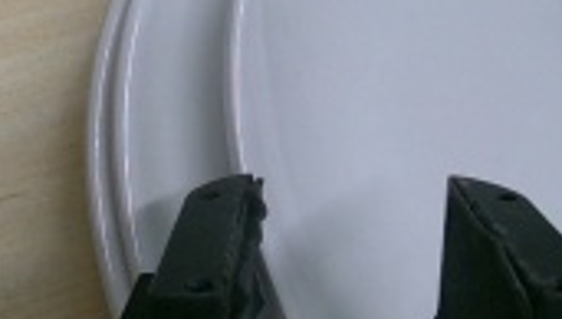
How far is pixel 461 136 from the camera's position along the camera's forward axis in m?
0.17

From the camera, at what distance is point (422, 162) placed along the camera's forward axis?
0.16 m

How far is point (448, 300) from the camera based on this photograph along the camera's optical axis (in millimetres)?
93

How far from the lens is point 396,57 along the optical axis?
17.1 cm

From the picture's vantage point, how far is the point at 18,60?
13.5 cm

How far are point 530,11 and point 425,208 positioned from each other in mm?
82

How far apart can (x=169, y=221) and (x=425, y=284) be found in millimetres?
57

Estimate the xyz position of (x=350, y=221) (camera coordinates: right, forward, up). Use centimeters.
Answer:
(1.3, 13.3, -1.2)

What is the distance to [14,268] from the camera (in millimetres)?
118

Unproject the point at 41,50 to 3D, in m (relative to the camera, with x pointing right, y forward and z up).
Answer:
(-0.046, 0.139, 0.021)

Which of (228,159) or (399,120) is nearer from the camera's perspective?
(228,159)

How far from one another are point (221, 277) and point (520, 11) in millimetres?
152

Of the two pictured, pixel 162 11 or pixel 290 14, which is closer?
pixel 162 11

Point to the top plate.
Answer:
(550, 106)

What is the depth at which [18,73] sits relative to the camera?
13.4cm

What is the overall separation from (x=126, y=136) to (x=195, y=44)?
1.27 inches

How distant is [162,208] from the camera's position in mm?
105

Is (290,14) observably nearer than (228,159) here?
No
